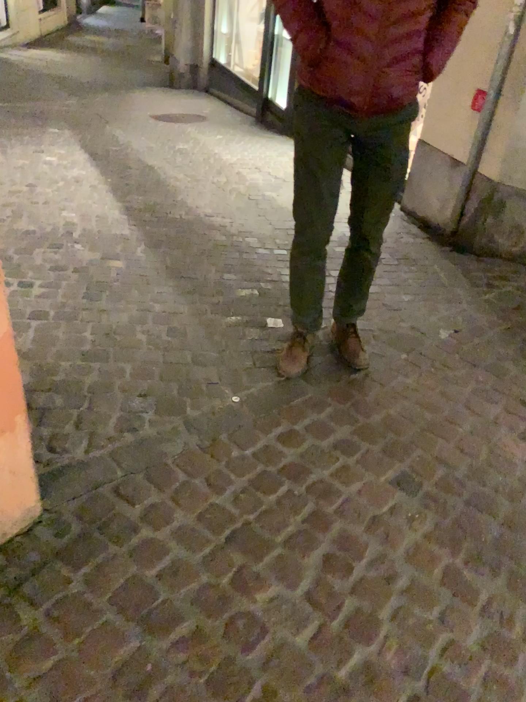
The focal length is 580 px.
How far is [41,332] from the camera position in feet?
7.48

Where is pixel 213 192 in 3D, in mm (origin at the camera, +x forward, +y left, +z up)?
(4461, 374, 1172)

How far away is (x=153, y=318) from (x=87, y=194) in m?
2.06

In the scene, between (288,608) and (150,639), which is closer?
(150,639)

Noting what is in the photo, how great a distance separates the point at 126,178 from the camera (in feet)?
15.2

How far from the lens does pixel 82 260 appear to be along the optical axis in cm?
299

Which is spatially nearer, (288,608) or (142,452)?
(288,608)

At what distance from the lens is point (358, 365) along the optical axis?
2301mm

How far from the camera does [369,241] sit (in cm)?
212

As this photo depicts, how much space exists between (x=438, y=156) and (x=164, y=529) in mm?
3296

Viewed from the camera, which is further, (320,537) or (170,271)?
(170,271)

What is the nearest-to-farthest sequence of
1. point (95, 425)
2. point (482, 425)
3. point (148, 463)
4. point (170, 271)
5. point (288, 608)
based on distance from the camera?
point (288, 608)
point (148, 463)
point (95, 425)
point (482, 425)
point (170, 271)

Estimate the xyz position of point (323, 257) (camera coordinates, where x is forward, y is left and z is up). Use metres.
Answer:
(2.03, -0.22, 0.30)

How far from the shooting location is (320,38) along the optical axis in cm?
168

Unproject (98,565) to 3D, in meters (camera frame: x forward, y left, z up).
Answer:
(1.38, 0.39, -0.53)

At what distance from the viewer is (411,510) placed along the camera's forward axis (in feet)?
5.56

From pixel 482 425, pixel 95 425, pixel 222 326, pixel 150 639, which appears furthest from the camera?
pixel 222 326

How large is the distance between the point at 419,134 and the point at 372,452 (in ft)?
9.79

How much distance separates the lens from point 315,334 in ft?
7.94

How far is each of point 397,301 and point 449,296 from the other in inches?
13.5

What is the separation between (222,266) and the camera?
3100 mm

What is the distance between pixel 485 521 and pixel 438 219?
8.49ft

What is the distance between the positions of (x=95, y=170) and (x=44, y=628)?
4.22 metres
